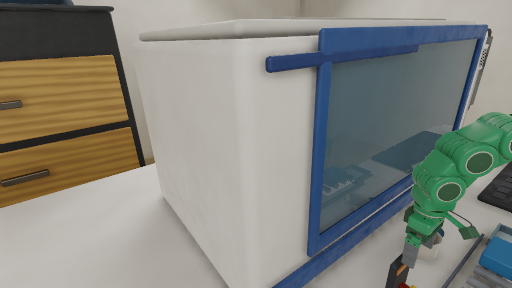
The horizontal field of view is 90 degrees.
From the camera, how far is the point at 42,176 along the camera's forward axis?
1548mm

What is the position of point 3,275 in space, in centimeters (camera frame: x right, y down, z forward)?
(-91.4, 47.6, 92.5)

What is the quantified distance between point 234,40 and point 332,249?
2.282 feet

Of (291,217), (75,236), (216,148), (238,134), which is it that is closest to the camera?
(238,134)

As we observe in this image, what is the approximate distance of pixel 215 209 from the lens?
0.735 metres

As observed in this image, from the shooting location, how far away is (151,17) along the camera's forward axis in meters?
2.908

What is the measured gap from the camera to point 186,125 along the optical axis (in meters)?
0.750

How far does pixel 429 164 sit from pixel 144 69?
96.6 centimetres

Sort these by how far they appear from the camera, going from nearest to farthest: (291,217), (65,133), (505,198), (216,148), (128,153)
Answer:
(216,148) → (291,217) → (505,198) → (65,133) → (128,153)

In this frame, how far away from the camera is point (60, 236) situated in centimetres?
110.1

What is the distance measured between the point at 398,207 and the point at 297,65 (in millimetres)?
874

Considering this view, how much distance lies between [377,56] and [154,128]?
0.877 metres

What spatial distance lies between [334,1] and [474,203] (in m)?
3.315

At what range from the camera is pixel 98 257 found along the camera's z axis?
98.6cm

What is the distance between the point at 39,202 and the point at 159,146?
0.820 m

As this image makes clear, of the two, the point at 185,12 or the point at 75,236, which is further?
the point at 185,12

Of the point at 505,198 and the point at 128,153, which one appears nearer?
the point at 505,198

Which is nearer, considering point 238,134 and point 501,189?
point 238,134

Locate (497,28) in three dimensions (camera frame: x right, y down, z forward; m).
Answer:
(2.230, -1.067, 2.360)

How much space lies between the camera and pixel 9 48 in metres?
1.356

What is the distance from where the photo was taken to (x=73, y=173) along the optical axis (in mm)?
1671

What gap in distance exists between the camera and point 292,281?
2.398ft

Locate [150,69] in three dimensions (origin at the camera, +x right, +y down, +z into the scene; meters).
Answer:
(-0.374, -0.264, 0.906)
